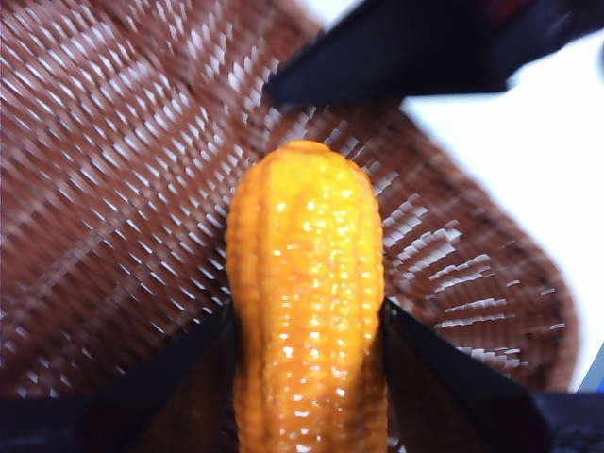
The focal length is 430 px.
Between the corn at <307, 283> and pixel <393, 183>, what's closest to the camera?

The corn at <307, 283>.

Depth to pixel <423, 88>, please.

6.0 in.

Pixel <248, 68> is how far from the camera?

8.1 in.

